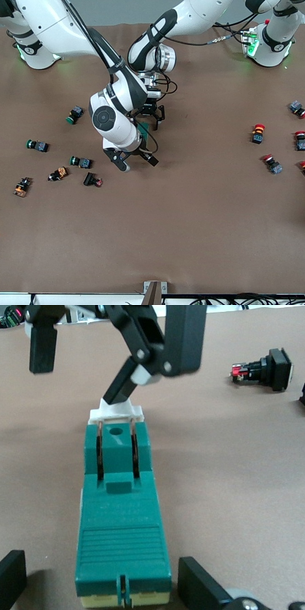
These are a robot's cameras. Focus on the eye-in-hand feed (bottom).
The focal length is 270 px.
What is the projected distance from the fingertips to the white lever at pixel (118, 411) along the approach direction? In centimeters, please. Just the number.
4
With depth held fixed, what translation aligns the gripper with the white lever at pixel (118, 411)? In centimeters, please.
right: 1, up: 10
